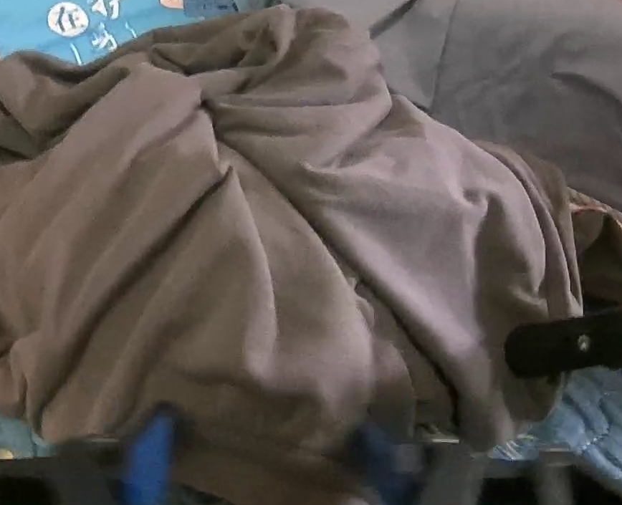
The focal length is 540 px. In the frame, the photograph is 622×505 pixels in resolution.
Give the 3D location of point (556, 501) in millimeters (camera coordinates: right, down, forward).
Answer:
(42, 41, 78)

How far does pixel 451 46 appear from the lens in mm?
419

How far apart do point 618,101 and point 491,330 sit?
0.274 metres

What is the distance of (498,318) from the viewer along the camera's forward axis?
177mm

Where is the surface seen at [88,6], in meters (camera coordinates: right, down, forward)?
(-0.203, -0.236, 0.444)

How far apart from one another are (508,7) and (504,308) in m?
0.337

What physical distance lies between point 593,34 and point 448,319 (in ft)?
1.082

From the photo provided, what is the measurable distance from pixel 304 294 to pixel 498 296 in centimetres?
7.0

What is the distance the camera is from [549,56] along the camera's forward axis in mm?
374

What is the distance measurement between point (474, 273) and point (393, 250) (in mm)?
31

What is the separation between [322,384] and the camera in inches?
5.62

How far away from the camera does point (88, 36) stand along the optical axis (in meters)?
0.447

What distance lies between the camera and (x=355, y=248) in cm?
16.3

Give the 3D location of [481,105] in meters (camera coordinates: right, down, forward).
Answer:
(0.138, -0.120, 0.414)

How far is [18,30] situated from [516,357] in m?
0.454

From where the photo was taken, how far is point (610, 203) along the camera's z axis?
0.361m

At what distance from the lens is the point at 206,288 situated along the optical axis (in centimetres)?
15.3

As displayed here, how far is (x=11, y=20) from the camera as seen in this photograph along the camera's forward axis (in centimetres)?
39.0
